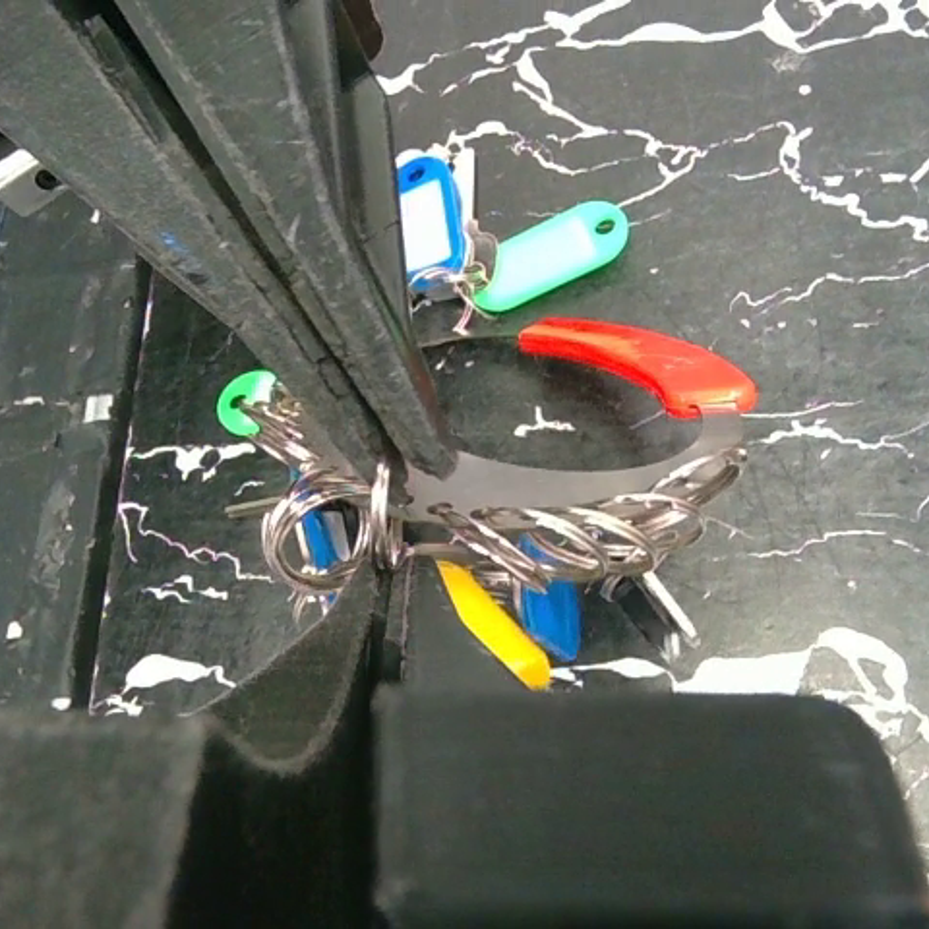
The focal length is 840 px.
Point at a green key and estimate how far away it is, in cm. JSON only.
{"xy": [554, 252], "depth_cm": 23.7}
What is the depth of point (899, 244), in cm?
22.0
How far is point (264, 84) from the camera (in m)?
0.101
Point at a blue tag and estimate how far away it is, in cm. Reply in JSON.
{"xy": [428, 192], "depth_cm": 25.7}
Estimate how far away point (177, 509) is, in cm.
25.2
